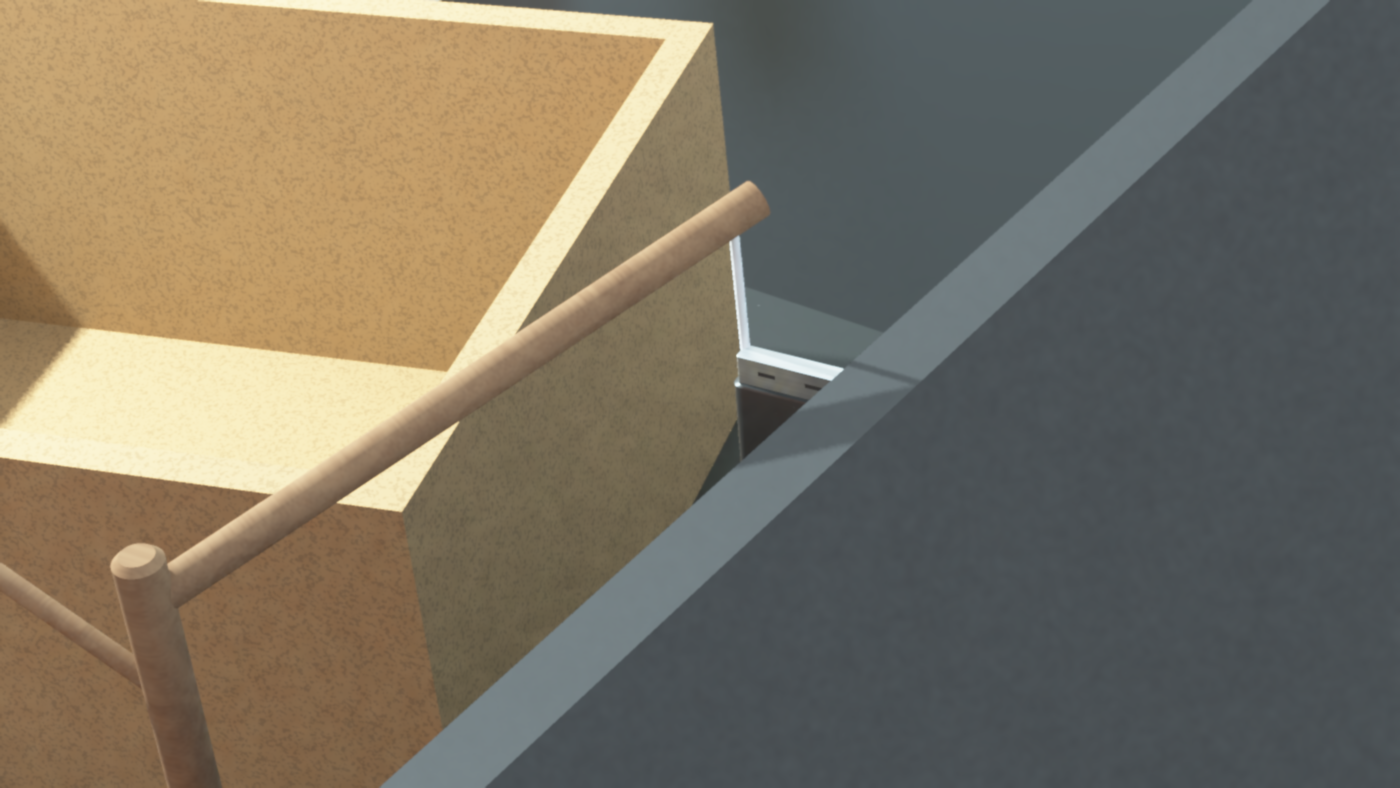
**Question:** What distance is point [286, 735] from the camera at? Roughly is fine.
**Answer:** 998 millimeters

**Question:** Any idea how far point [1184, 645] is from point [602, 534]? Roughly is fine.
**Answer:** 229 millimeters

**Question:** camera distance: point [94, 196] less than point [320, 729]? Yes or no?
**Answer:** no

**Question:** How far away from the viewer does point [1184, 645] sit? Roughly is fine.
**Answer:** 965 millimeters

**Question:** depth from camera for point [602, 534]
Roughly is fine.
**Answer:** 1096 millimeters

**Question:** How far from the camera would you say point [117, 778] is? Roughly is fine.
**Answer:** 1038 millimeters

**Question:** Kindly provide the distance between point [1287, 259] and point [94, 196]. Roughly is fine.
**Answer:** 548 millimeters

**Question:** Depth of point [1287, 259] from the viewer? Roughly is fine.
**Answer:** 942 millimeters

